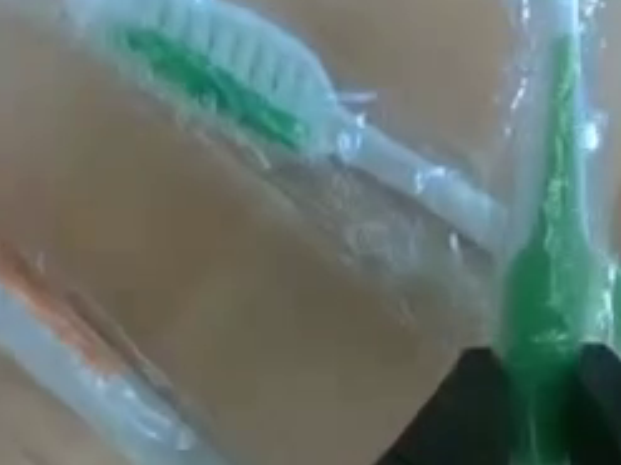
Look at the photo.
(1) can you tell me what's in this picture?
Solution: a few things in clear plastic wrappers that look like toothbrushes, in white with green or orange, with a green one by the dark gripper fingers.
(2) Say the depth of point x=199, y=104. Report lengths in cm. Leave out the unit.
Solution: 11
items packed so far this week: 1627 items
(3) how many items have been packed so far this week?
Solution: 1627 items
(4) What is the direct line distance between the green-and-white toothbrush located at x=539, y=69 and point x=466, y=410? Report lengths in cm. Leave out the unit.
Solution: 6
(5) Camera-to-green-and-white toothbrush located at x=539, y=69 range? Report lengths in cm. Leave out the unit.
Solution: 11
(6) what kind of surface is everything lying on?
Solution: it's a plain brownish-tan surface.
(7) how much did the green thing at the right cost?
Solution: can't tell that from the photo
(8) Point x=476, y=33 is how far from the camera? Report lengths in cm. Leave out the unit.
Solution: 11
